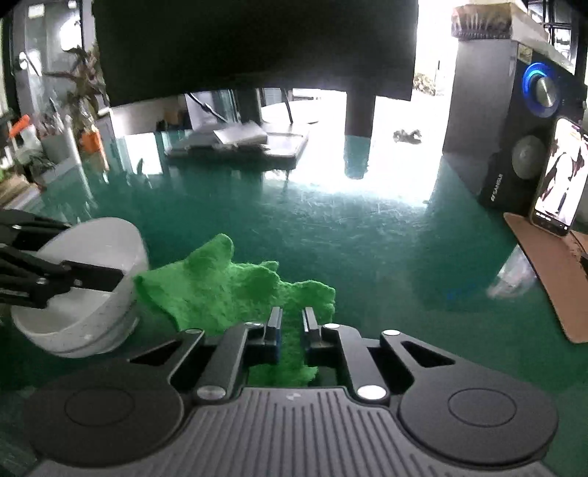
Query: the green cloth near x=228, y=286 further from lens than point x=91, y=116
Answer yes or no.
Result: no
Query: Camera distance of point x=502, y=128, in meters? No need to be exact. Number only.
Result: 0.23
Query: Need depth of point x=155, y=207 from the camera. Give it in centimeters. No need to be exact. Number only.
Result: 29
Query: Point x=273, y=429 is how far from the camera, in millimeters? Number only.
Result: 44
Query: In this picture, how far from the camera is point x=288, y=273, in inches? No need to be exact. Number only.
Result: 8
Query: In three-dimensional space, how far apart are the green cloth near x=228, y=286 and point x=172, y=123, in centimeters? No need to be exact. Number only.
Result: 204
